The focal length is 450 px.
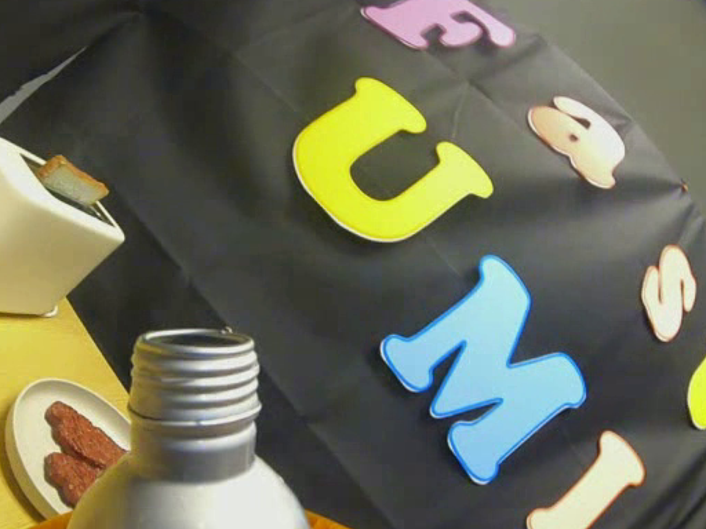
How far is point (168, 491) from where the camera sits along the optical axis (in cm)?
7.5

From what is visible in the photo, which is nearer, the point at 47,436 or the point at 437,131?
the point at 47,436

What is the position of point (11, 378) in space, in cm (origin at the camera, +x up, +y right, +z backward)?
(-11.6, -31.3, -31.9)

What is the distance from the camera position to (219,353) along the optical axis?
3.24 inches

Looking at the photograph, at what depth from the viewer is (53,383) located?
1.098 feet

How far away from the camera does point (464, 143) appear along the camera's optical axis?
0.79 metres

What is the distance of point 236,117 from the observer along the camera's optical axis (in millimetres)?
747

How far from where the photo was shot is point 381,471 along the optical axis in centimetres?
63.1

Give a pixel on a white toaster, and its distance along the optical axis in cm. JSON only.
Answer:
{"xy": [7, 232], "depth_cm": 30.5}

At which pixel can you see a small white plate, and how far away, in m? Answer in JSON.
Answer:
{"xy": [46, 438], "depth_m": 0.285}

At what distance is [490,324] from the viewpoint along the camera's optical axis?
71.3 centimetres

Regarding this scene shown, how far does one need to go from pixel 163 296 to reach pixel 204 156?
0.28m

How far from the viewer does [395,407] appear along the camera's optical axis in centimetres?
65.9

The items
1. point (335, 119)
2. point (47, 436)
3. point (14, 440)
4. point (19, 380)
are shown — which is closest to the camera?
point (14, 440)

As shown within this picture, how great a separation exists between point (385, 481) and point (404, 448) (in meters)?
0.07

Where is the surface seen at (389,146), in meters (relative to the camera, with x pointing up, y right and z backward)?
(0.232, 0.075, -0.765)

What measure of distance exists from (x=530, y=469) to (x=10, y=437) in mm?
758

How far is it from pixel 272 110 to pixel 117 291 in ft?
1.47

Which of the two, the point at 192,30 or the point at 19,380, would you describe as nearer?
the point at 19,380
